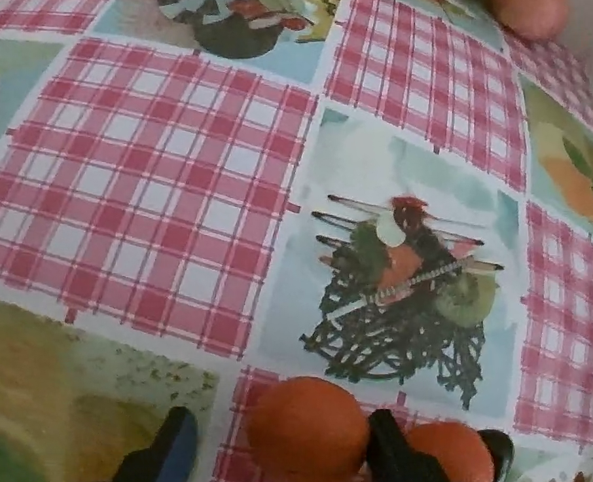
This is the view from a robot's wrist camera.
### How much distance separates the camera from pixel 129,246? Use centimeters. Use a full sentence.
The camera is separated from pixel 129,246 by 13.5 cm.

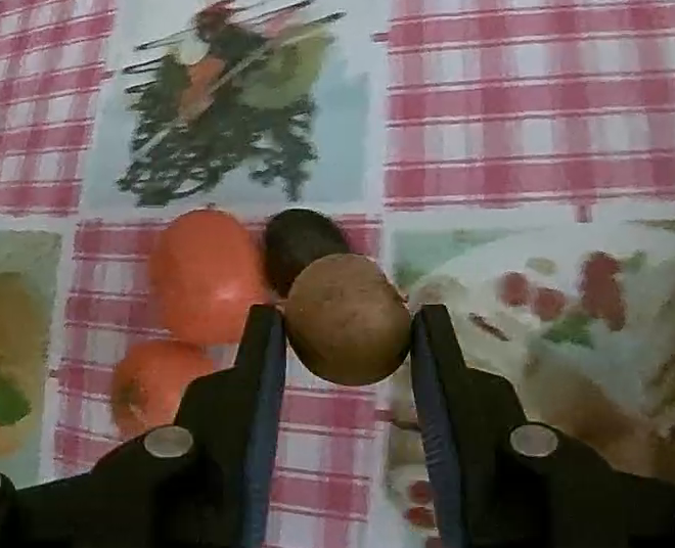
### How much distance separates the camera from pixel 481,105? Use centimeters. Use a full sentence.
The camera is separated from pixel 481,105 by 19.1 cm.

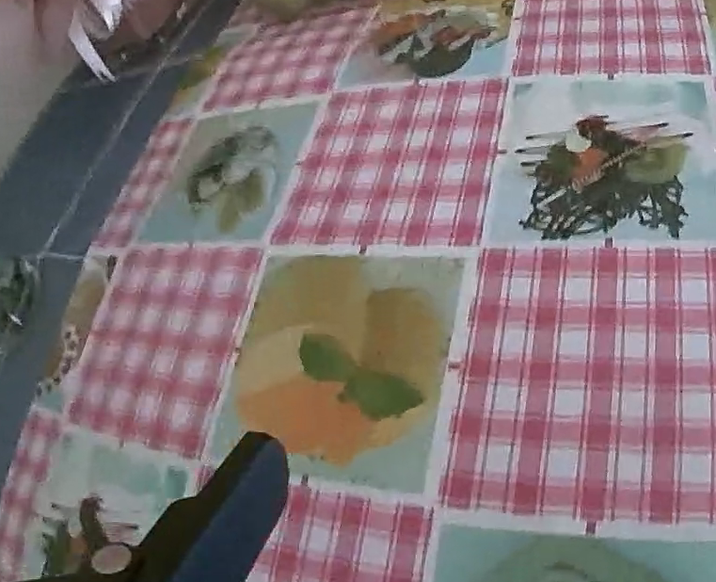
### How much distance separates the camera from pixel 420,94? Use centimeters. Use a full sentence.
The camera is separated from pixel 420,94 by 35.0 cm.

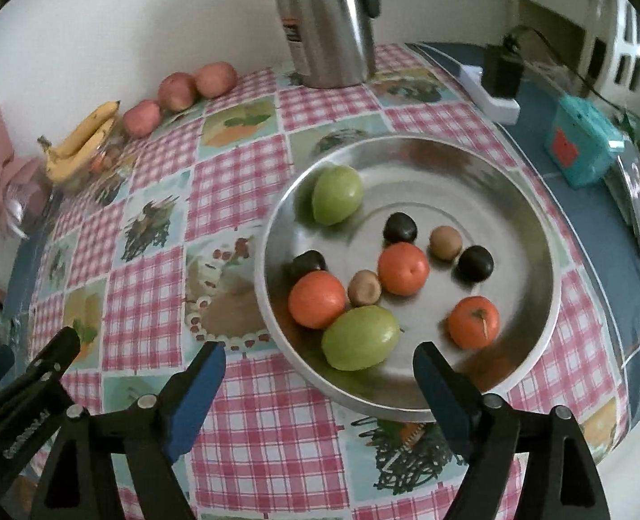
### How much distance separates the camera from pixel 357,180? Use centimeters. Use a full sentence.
The camera is separated from pixel 357,180 by 22.0 cm.

